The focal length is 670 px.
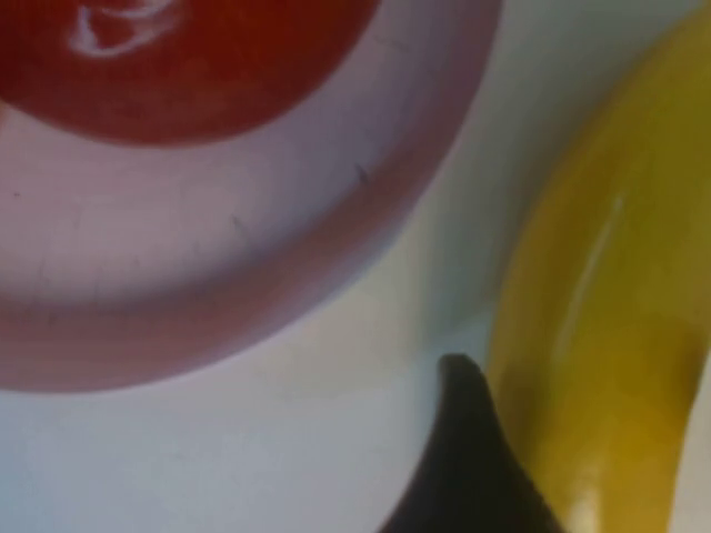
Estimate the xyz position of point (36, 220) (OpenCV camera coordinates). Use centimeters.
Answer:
(-6.9, -1.2, 14.9)

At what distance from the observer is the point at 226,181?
145 mm

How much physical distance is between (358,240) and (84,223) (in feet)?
0.20

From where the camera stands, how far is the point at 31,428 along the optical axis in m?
0.16

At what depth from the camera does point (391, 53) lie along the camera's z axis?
0.14 meters

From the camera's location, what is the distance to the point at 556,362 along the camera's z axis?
0.409ft

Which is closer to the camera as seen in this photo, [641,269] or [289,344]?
[641,269]

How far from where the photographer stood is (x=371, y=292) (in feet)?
0.50

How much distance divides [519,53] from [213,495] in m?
0.12

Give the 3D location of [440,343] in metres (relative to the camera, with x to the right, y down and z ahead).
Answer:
(0.021, 0.016, 0.151)

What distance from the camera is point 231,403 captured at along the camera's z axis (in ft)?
0.51

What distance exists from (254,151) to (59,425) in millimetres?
79

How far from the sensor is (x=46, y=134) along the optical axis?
14.7 cm

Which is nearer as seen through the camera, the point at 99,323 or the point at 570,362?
the point at 570,362

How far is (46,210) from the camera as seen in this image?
149 millimetres

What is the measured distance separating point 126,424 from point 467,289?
8.4cm

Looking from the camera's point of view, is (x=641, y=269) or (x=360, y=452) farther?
(x=360, y=452)

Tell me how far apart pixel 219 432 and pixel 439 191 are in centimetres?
7.5

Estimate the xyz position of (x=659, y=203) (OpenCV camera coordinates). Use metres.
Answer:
(0.056, -0.013, 0.121)

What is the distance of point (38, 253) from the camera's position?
15.0 centimetres
